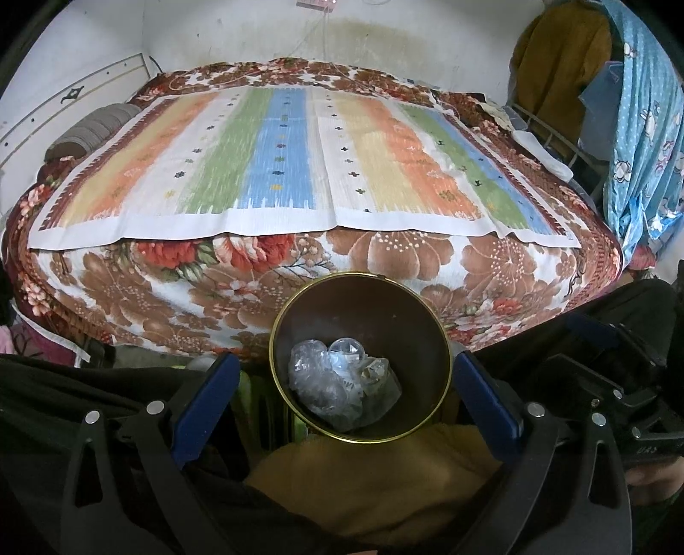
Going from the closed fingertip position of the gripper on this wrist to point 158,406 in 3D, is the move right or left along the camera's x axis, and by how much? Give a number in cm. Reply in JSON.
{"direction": "left", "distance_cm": 6.1}

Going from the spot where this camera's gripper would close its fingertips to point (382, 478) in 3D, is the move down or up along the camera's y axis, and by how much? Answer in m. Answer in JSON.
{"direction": "down", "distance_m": 0.228}

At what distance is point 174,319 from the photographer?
0.442m

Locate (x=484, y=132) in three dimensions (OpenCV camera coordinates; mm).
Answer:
(657, -712, 972)

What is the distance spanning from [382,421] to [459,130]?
1.069 meters

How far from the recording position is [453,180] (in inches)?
20.52

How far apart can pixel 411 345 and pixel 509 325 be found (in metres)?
0.401

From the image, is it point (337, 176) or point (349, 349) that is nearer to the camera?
point (337, 176)

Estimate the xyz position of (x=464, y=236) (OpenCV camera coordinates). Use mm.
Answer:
(209, -80, 424)

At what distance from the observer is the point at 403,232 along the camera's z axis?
39.7 centimetres

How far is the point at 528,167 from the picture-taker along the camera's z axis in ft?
2.662

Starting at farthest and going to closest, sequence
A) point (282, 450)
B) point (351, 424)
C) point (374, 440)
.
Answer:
point (351, 424)
point (282, 450)
point (374, 440)

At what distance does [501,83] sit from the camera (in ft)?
3.391

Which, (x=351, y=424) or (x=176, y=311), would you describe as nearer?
(x=176, y=311)

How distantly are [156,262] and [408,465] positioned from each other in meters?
0.478

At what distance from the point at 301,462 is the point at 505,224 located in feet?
1.906

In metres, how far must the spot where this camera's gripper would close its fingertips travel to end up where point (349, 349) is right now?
0.392

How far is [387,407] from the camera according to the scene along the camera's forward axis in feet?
1.515

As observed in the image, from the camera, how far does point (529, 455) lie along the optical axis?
4.4 cm

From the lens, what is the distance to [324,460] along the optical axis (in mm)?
295

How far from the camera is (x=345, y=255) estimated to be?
38.2cm

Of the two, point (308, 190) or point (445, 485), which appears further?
point (308, 190)

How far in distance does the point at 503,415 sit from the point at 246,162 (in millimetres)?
525

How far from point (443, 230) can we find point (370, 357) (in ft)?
0.938

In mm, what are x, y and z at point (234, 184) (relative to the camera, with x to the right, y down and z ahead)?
(-189, -166, 393)

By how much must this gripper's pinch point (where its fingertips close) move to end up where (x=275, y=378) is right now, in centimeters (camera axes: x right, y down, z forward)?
(-8.2, 7.9, 15.6)

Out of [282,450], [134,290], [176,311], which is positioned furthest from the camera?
[176,311]
